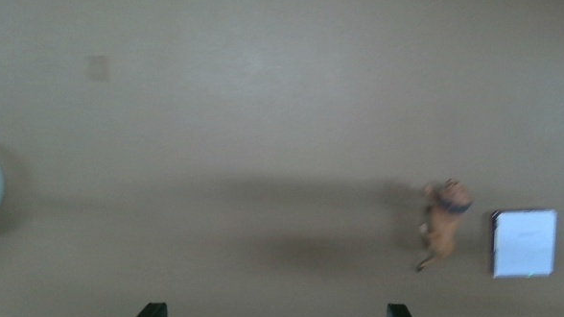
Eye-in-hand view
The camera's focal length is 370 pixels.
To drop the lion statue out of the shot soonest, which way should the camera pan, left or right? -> left
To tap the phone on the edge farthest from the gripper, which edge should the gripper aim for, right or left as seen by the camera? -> right
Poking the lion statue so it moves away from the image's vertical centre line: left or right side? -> left
